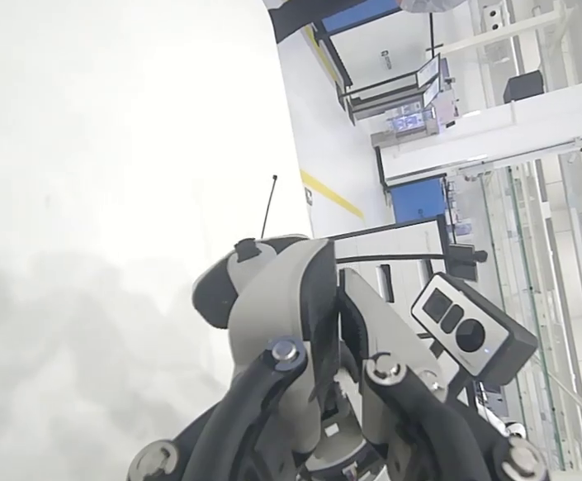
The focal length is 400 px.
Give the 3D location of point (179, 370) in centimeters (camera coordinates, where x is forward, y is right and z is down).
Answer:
(28.7, -8.3, 9.9)

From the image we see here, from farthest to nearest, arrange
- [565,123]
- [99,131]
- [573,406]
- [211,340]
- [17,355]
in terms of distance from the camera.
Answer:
[573,406]
[565,123]
[211,340]
[99,131]
[17,355]

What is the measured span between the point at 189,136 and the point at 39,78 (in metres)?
0.136

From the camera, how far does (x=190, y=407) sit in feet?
0.944

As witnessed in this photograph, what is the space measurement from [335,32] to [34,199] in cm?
318.0

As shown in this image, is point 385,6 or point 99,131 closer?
point 99,131

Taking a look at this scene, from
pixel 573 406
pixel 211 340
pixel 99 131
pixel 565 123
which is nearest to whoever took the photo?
pixel 99 131

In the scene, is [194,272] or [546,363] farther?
[546,363]

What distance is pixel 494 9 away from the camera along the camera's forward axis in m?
4.529

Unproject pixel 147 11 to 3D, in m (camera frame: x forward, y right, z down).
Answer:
(0.351, -0.121, -0.194)

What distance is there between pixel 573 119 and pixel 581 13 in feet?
6.683

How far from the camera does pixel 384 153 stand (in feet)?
13.995

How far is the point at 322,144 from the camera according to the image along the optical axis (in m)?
2.765

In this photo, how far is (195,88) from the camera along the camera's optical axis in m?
0.396

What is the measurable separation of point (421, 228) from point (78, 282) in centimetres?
93.0

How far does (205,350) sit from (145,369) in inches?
2.55

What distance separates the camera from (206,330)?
0.327m

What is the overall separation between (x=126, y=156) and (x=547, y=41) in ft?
17.688

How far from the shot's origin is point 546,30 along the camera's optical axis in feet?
13.466

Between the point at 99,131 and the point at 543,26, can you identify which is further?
the point at 543,26

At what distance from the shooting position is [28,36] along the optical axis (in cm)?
24.3

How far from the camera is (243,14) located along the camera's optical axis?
538 millimetres

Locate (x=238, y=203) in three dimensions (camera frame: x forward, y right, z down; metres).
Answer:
(0.421, -0.056, -0.039)
